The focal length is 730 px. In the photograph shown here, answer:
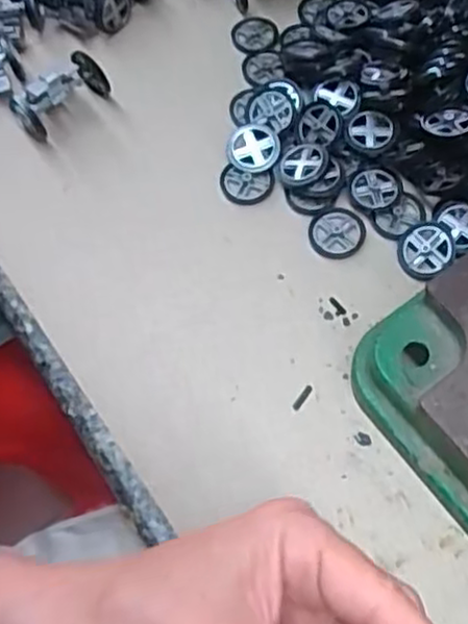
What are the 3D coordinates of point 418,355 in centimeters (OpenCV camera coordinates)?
(7.7, 1.8, 29.9)

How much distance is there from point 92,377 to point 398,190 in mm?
171

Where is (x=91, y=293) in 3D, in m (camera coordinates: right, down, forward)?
(-0.066, -0.010, 0.359)

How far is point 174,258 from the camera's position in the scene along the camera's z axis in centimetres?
36.3

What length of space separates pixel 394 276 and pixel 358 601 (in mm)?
164

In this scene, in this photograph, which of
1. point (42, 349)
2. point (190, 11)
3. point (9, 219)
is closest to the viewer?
point (42, 349)

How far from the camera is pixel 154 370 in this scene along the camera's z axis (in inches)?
13.33

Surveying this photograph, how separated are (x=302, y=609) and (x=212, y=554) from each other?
3.8cm

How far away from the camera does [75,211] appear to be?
0.382m

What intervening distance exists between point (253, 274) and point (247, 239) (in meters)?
0.021

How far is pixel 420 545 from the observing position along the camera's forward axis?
0.959ft

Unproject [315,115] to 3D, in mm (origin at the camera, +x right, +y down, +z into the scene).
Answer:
(43, -105, 375)

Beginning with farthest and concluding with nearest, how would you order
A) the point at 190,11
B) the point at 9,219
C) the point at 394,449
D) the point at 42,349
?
1. the point at 190,11
2. the point at 9,219
3. the point at 42,349
4. the point at 394,449

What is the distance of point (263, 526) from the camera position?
0.783 ft

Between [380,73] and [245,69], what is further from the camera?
[245,69]

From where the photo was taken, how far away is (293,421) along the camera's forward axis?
0.320 m

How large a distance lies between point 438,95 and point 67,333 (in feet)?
0.712

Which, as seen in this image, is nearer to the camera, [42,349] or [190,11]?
[42,349]

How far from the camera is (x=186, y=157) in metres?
0.386

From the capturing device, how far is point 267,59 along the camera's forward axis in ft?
1.345

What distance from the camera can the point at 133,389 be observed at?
0.336 metres

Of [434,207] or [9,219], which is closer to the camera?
[434,207]

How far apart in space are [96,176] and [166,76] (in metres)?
0.081
